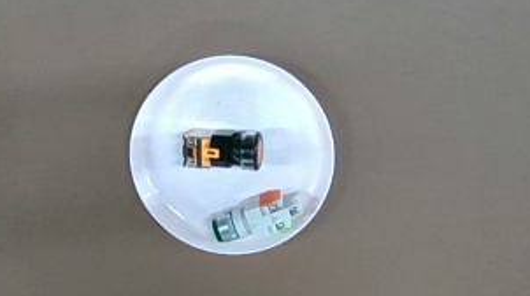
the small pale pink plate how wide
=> ~18.7 cm
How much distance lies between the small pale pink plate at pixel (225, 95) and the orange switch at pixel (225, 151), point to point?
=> ~5.5 cm
